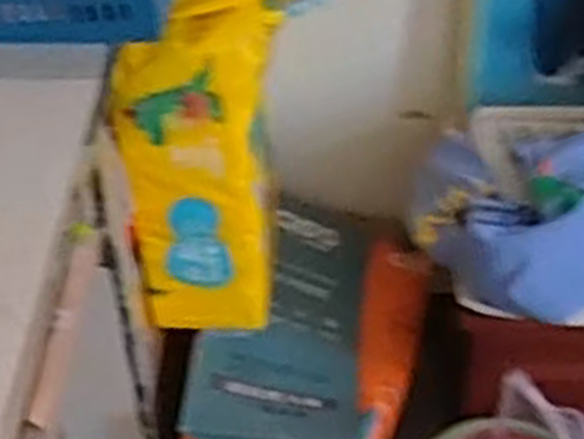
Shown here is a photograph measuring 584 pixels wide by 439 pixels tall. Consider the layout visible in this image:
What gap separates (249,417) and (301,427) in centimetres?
5.9

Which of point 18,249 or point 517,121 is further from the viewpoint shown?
point 517,121

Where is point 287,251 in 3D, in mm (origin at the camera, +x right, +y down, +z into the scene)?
(-6, 44, 1511)

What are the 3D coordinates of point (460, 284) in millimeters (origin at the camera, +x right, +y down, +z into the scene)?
(191, 74, 1222)

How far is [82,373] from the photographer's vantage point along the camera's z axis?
1.300 m

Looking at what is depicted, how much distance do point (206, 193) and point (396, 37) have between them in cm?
36.8

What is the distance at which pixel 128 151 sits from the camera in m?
1.136

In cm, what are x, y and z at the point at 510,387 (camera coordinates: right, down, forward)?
(26.0, 20.0, 128.6)

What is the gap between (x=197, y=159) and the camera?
1.148 m

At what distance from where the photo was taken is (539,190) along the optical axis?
1.206 metres

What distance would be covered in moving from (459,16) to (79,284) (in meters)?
0.622

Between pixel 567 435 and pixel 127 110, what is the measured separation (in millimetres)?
606

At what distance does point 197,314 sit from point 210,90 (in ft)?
1.025

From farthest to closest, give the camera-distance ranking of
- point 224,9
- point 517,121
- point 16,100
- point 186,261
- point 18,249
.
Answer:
point 517,121
point 186,261
point 224,9
point 16,100
point 18,249

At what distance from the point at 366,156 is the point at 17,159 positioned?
0.683 metres

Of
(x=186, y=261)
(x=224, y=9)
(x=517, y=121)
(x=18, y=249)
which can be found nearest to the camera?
(x=18, y=249)

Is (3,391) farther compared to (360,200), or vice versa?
(360,200)

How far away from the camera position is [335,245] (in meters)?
1.544

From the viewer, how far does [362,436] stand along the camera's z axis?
1.234 metres

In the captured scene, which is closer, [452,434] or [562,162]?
[562,162]

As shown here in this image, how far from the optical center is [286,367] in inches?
52.12

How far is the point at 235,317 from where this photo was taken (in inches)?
51.01

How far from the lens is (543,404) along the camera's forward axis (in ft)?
4.058
